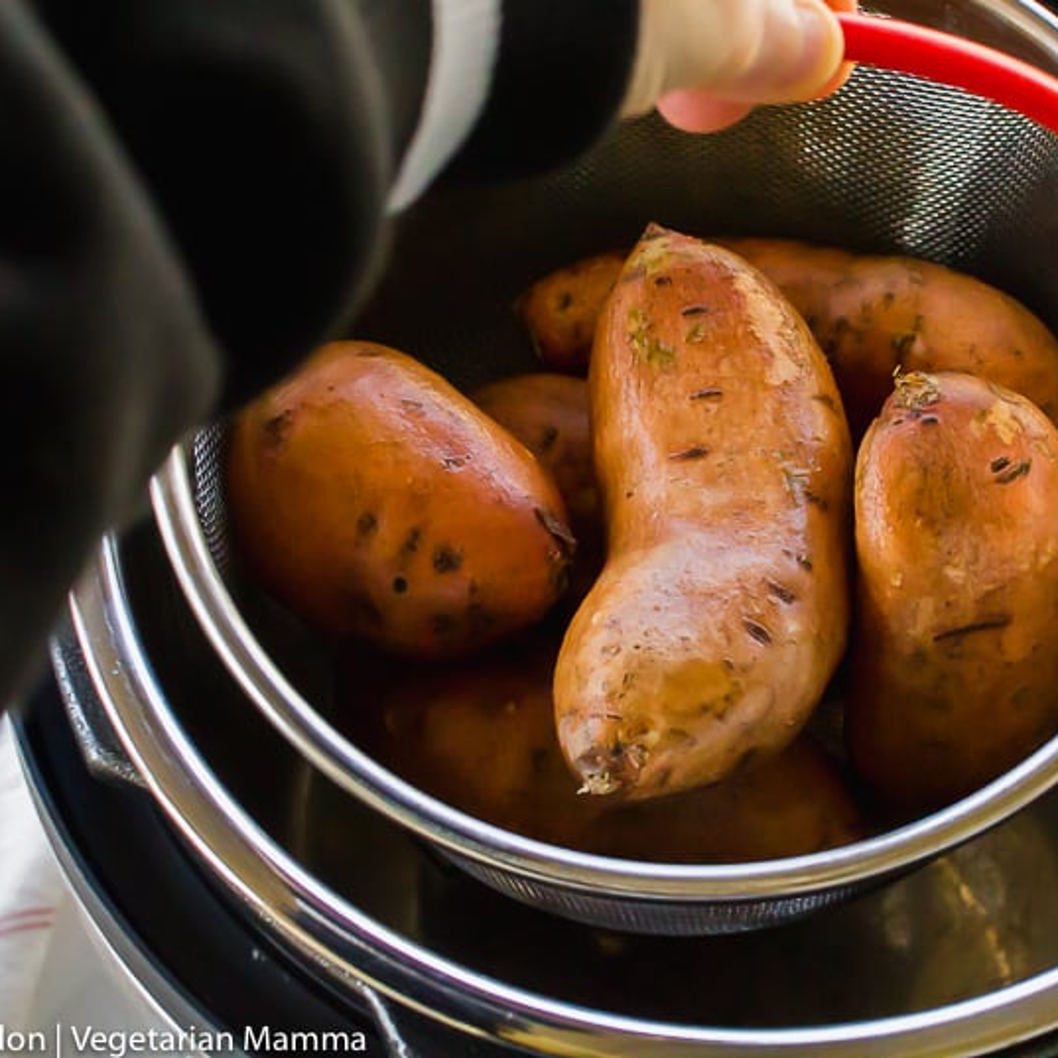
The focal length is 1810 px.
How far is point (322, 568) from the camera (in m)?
0.370
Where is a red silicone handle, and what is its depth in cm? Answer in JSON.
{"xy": [970, 71], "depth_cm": 37.7}
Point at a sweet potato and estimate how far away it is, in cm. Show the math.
Location: (704, 529)
Endpoints: (684, 789), (727, 253)
Size in the image = √((727 - 684)² + (789 - 253)²) = 538 px
Real size ≈ 10.6 cm
Distance = focal length × real size / size in the image = 1810 × 10.6 / 538 = 35.7 cm
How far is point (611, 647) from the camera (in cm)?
33.4
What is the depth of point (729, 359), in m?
0.375
